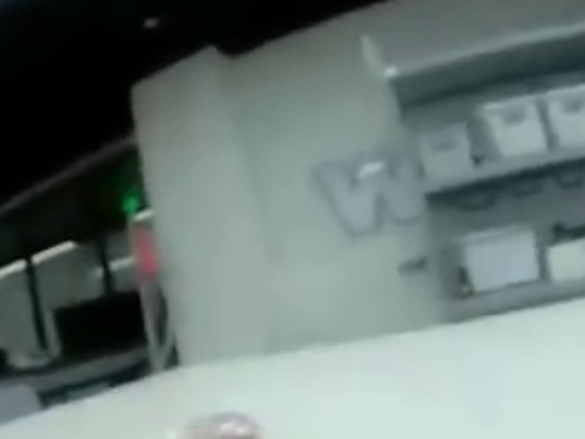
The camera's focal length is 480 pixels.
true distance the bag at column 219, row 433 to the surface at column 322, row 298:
255.0 cm
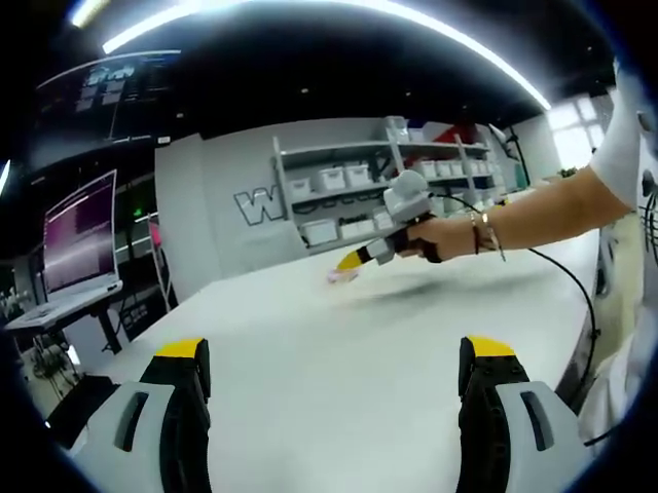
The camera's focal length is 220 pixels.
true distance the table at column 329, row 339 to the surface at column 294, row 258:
129.0 cm
